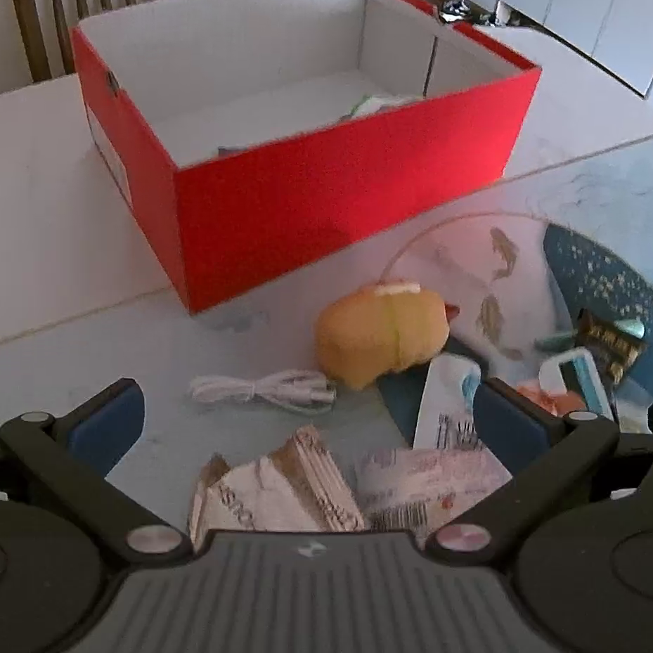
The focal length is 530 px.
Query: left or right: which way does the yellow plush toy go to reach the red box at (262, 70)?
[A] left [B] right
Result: A
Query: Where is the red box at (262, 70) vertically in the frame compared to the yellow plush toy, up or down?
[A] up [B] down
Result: A
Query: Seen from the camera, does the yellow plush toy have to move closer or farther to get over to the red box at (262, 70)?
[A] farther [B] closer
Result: A
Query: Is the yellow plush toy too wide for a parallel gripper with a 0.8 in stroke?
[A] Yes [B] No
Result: A
